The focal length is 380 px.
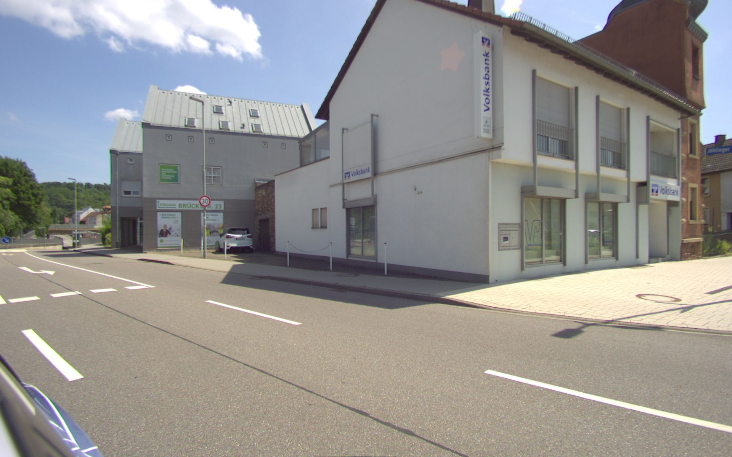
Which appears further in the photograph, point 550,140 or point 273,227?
point 273,227

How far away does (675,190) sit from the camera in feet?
50.3

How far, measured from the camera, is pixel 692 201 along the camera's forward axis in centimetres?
1671

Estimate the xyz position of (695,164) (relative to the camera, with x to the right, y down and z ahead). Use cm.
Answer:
(1484, -270, 1681)

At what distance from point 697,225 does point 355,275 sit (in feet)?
51.6

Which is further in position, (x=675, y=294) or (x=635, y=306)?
(x=675, y=294)

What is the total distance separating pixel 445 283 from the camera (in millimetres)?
10160

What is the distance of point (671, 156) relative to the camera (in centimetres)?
1534

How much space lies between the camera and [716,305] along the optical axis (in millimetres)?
6945

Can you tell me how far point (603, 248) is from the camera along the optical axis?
12742 millimetres

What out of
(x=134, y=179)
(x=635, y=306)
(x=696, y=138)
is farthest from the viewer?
(x=134, y=179)

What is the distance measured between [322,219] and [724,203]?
36819mm

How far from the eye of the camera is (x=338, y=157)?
16.1m

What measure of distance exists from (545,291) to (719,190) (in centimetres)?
3716

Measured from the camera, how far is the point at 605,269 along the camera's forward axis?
1224 cm

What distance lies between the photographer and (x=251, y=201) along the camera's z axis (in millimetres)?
28220

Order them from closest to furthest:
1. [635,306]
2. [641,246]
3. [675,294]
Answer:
1. [635,306]
2. [675,294]
3. [641,246]

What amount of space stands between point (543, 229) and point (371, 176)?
5792 millimetres

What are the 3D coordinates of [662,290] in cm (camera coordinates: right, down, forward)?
(678, 138, 855)

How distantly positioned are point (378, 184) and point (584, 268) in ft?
23.4

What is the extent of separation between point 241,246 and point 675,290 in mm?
20833

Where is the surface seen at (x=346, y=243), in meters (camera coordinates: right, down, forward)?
(-0.55, 0.66, 15.39)
